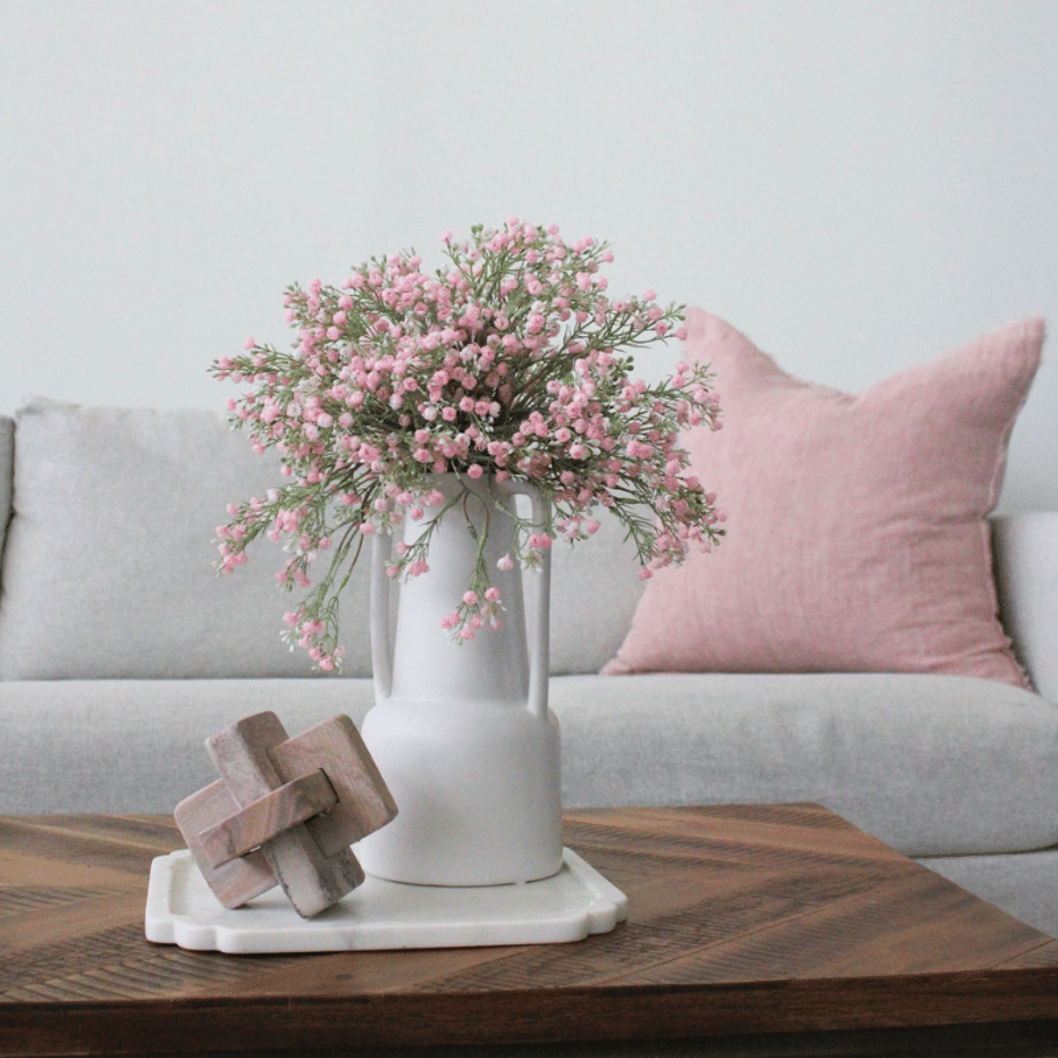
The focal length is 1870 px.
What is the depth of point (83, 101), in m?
3.10
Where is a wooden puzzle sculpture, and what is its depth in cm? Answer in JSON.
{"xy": [284, 811], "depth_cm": 122.9}
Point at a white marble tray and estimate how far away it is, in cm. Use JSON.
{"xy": [384, 913], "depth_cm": 124.7}
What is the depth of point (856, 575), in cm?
241.3
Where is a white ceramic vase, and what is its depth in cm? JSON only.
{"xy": [464, 712], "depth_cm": 133.8}
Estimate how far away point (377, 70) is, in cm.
316.6
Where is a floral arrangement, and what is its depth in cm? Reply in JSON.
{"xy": [466, 417], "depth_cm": 134.0}
